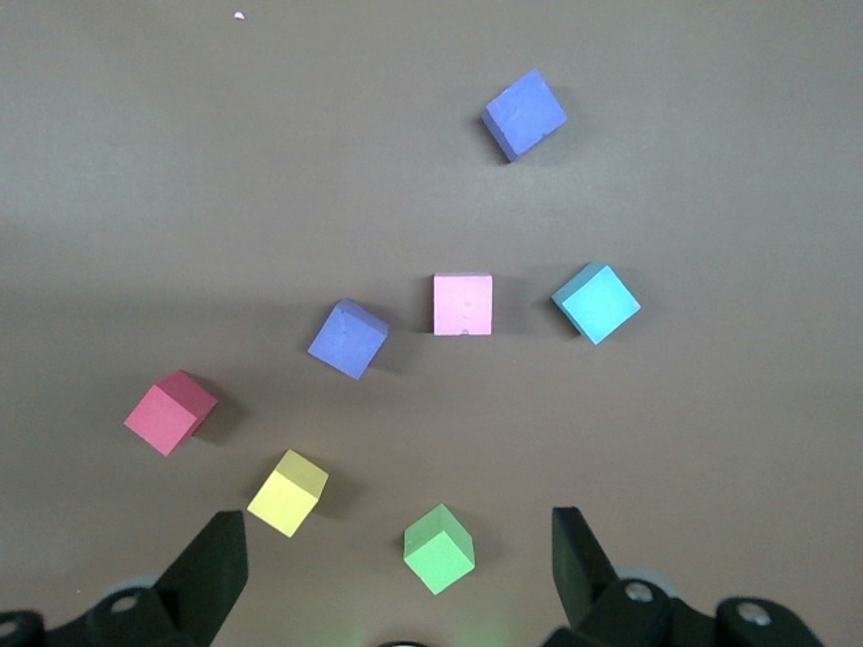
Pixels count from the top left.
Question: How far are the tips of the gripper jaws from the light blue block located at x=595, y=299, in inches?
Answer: I estimate 16.5 in.

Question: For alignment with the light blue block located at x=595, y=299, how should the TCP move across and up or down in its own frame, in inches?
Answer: Shift 7.0 in right and 1.7 in up.

